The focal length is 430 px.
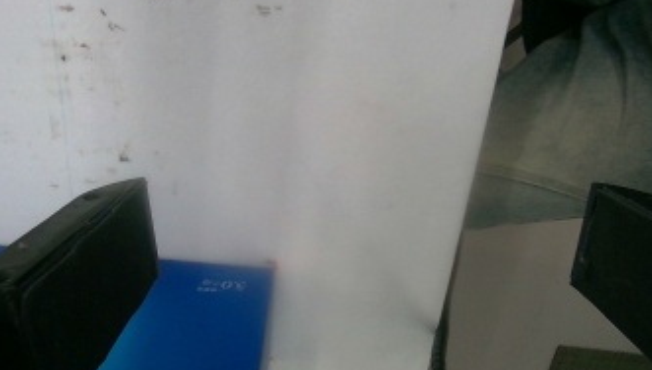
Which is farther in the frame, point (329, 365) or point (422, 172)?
point (329, 365)

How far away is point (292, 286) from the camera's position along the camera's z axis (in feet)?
1.143

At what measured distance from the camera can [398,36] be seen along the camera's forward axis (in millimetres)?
282

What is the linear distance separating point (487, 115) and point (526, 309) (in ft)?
3.388

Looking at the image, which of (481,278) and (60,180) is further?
(481,278)

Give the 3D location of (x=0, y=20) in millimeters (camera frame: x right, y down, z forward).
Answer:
(-210, -106, 270)

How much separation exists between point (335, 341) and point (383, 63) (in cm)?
23.3

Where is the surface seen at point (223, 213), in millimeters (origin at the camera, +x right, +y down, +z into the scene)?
(-77, 21, 323)

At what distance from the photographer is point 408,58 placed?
28.7 centimetres

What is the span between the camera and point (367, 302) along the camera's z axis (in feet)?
1.167

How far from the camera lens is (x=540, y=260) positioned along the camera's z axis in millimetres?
1103

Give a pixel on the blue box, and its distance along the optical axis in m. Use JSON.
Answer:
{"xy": [190, 335], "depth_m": 0.262}

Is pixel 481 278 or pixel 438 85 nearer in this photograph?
pixel 438 85

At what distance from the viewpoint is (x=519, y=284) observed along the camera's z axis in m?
1.128

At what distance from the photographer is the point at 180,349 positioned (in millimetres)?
251

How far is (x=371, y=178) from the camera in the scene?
0.317 meters

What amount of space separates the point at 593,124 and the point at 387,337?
0.283 meters

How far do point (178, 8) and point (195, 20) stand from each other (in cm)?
1.3
